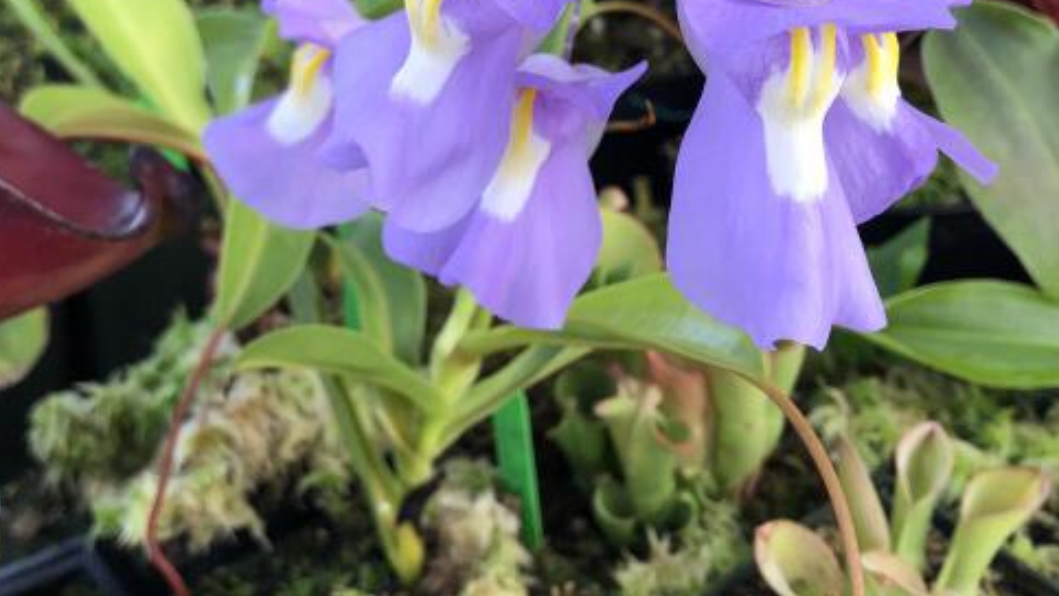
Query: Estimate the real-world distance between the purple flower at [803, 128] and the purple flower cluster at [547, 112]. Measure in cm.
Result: 6.4 centimeters
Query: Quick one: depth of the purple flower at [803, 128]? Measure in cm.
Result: 42.3 centimeters
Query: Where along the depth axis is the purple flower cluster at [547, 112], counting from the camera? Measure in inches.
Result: 18.1 inches
